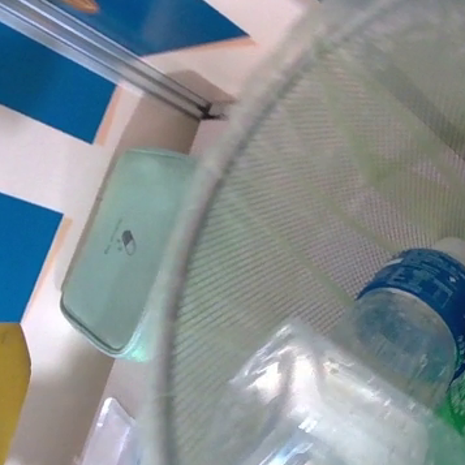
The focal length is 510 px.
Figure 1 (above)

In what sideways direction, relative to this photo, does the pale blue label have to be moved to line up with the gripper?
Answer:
Left.
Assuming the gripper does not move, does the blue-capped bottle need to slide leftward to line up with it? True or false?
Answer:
True.
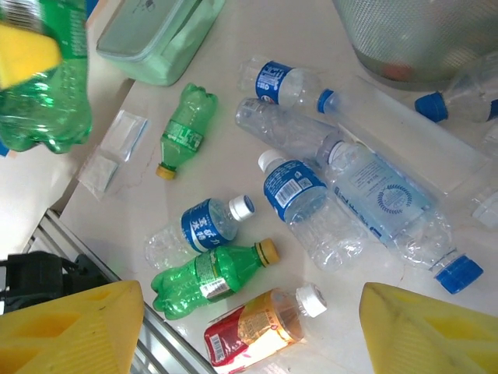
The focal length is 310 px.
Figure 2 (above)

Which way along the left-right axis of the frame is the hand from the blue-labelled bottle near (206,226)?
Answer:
Right.
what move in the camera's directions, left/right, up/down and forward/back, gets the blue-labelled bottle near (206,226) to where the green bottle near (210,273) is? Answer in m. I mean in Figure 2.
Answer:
Right 0.008 m, down 0.050 m, back 0.025 m.
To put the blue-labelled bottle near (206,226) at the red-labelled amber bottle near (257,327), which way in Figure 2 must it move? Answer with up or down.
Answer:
Down.
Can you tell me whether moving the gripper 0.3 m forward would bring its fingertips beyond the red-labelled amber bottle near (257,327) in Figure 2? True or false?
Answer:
True.
